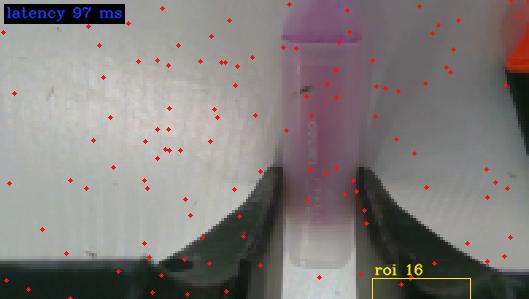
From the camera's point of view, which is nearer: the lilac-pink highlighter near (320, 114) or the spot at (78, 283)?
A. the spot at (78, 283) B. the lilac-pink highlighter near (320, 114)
A
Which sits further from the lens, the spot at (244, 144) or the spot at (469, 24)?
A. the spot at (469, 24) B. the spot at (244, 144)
B
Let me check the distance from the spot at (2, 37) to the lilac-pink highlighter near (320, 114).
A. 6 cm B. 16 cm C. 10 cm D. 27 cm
C
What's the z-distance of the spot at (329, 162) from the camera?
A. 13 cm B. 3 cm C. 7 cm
A
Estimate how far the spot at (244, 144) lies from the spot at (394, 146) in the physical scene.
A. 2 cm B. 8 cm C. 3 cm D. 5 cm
D
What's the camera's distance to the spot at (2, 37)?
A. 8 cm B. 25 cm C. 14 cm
C
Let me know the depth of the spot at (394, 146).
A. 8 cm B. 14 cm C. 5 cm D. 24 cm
B
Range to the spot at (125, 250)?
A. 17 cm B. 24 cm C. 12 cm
A
